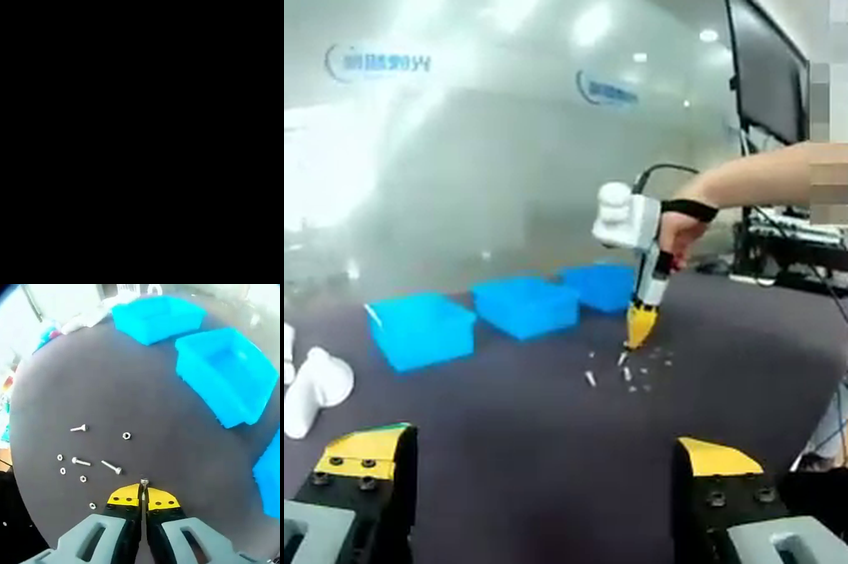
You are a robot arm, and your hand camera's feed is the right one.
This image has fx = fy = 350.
Which one's nearer, the dark table near (507,450) or the spot at (544,368)? Tell me briefly.
Answer:
The dark table near (507,450), it seems.
Depth estimate for the spot at (684,15), please. Tell me briefly.
Answer:
Around 107.4 cm.
For this image, determine the depth of the spot at (526,342). Answer in a sentence.
Answer:
The camera is 48.0 cm from the spot at (526,342).
Is the spot at (500,482) less than 16 cm out from the lens? Reply YES or NO.
Answer:
NO.
